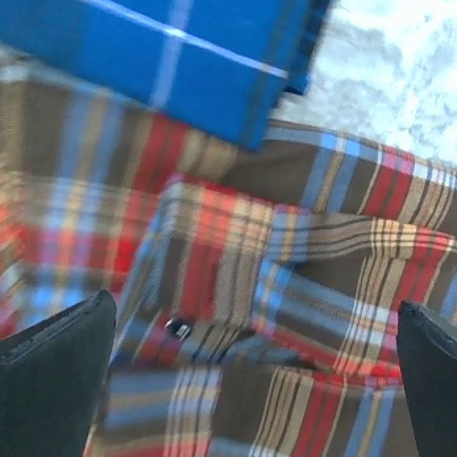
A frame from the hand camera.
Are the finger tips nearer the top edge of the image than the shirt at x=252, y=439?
Yes.
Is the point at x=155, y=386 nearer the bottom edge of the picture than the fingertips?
Yes.
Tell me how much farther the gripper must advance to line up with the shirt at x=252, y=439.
0.010 metres.
